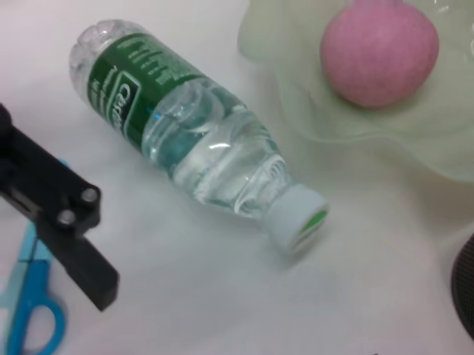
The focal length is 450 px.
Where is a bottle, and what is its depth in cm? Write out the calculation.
Pixel: (189, 127)
Opposite edges: (165, 173), (233, 95)
Size in pixels = √((233 − 165)² + (173 − 95)²) = 103 px
True size ≈ 5.5 cm
Depth = focal length × true size / size in pixels = 450 × 5.5 / 103 = 24.0 cm
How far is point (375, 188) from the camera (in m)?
0.26
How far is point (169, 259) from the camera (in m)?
0.25
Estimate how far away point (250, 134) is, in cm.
22.6
